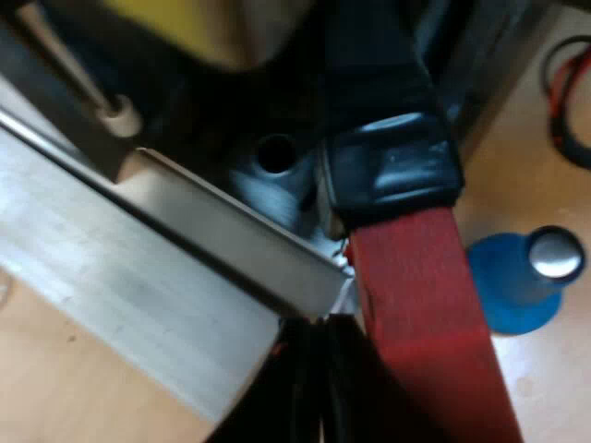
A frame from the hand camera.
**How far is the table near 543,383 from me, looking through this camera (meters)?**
about 0.272 m

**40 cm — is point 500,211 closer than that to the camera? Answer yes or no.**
yes

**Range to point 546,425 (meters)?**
about 0.267 m

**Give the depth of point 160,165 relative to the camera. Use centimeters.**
about 25.5 cm

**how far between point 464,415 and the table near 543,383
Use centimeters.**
about 20.0 cm

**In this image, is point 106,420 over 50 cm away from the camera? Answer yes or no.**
no

